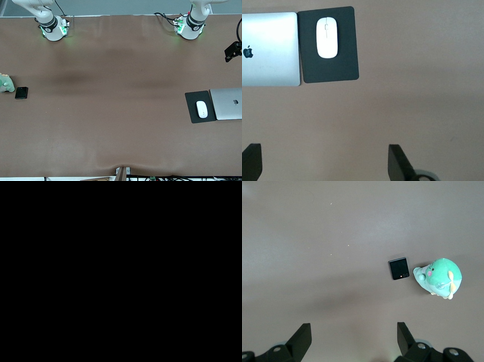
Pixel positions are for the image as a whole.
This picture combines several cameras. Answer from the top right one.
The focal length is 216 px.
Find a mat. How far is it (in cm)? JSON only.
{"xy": [345, 58], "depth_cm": 62.1}
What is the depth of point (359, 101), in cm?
64.0
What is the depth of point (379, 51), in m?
0.61
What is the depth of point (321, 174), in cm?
68.4
